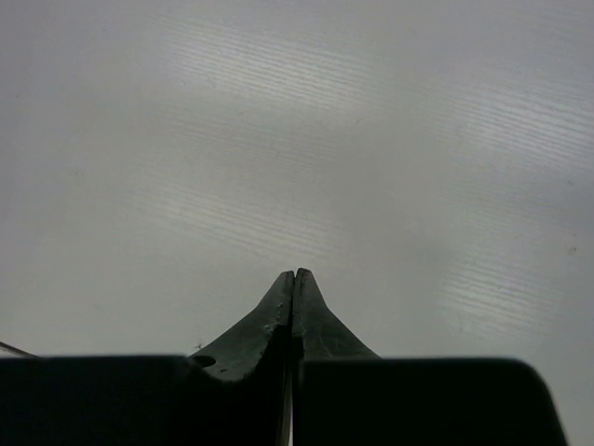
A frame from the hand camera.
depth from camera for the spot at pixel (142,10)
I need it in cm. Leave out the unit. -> 31.9
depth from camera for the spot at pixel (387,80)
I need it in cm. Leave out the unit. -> 28.2
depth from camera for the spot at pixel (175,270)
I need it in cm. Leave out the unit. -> 35.3
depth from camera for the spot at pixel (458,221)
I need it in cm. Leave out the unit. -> 28.6
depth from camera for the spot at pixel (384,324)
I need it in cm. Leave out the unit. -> 31.4
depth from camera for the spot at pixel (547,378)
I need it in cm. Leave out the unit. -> 29.0
